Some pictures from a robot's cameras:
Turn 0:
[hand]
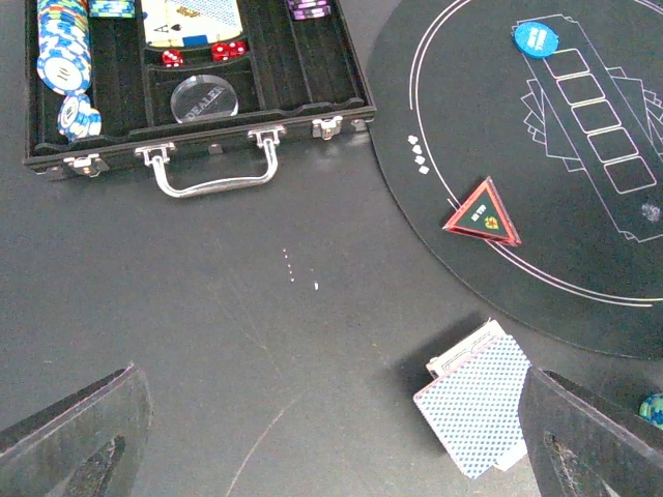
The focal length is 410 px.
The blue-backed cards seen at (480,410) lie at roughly 28.6 cm from the camera.
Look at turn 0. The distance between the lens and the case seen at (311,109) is 35.7 cm.
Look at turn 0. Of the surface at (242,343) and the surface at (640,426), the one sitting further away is the surface at (242,343).
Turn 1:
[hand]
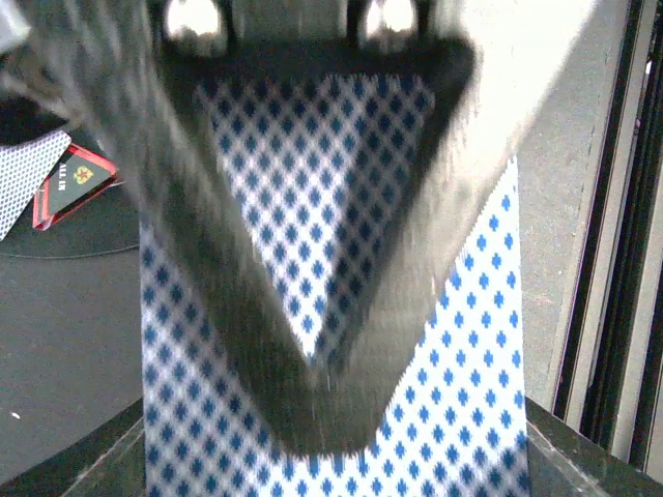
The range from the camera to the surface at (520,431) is 6.7 cm.
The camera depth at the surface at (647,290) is 23.1 cm.
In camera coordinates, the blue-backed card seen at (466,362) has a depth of 6.7 cm.
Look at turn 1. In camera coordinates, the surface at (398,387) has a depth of 6.2 cm.
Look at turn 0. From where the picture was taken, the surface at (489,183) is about 37.8 cm away.
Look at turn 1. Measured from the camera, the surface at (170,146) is 5.0 cm away.
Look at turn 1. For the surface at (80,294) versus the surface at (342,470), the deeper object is the surface at (80,294).
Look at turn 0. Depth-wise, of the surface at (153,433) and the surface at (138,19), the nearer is the surface at (153,433).
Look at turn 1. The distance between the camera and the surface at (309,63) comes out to 5.6 cm.
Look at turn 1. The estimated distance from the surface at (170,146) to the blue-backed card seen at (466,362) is 5.5 cm.
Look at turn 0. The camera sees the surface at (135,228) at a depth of 34.8 cm.
